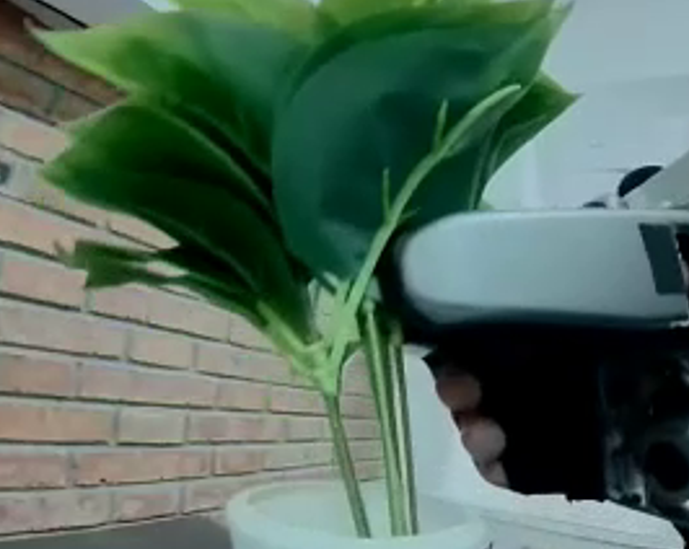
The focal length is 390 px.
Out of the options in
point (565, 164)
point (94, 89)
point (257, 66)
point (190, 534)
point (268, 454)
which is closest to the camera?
point (257, 66)

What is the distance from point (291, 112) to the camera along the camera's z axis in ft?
0.326

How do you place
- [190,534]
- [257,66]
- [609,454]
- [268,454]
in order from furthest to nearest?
[268,454] → [190,534] → [609,454] → [257,66]

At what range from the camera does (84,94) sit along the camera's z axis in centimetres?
50.9

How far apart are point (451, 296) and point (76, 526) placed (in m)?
0.588

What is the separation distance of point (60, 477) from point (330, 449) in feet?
1.997

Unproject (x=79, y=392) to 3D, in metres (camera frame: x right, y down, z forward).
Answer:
(-0.357, 0.138, 0.449)

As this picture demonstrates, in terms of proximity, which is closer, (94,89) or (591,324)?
(591,324)

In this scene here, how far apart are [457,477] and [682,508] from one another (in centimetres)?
101.4

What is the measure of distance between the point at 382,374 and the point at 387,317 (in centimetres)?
2.1

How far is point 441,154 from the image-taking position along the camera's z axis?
11.3 cm

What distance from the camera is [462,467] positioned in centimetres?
98.1

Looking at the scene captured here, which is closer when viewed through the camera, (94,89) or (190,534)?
(190,534)

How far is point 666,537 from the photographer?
0.537 m

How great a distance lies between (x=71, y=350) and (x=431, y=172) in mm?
525

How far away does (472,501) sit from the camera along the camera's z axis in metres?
0.833

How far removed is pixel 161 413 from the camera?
1.781 ft

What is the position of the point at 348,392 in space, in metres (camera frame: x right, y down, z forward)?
(0.009, 0.296, 0.958)

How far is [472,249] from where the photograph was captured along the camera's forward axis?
104mm

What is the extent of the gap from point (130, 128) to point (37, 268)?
0.463 m

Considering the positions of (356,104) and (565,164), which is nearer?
(356,104)

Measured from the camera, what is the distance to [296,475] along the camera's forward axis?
76.3 cm

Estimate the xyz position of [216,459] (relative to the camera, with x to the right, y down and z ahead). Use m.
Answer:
(-0.229, 0.312, 0.607)
